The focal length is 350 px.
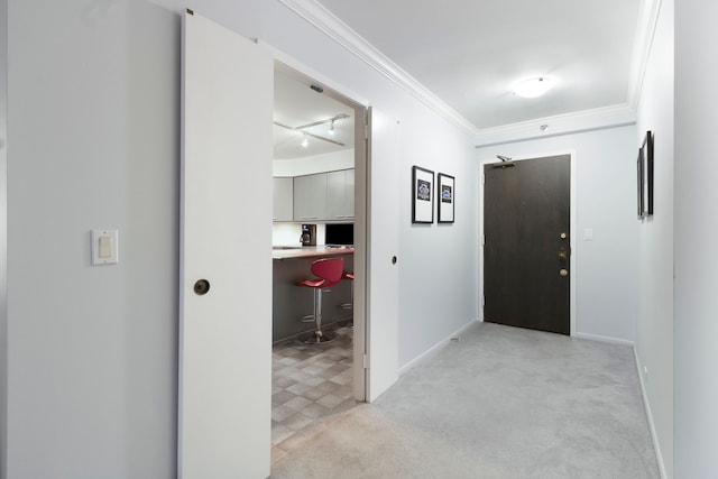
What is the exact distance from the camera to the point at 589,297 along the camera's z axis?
374 centimetres

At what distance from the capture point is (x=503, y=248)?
423 centimetres

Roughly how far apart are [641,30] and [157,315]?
307cm

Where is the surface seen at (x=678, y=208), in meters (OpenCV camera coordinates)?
(1.25, -0.12, 1.37)

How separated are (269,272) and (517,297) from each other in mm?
3449

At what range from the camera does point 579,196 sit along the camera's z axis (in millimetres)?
3777

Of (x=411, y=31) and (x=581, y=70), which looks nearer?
(x=411, y=31)

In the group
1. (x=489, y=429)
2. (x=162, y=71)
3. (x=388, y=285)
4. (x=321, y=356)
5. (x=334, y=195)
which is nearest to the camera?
(x=162, y=71)

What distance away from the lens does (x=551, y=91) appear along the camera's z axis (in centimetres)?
310

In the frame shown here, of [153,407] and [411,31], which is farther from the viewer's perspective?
[411,31]

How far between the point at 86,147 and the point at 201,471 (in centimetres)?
129

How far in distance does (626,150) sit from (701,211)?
3.06m

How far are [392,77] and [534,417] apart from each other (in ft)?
8.47

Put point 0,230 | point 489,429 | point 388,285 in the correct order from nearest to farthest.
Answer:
point 0,230, point 489,429, point 388,285

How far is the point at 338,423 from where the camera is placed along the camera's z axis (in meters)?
2.14

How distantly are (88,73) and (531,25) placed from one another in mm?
2320

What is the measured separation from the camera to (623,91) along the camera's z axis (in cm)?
312

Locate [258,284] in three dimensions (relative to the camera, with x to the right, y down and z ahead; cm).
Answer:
(-46, 21, 160)

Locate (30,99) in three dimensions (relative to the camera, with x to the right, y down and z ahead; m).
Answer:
(-0.97, -0.41, 1.03)

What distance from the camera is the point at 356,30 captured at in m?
2.21

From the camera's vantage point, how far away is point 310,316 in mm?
4008

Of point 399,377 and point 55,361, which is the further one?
point 399,377

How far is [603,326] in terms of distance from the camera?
3676mm
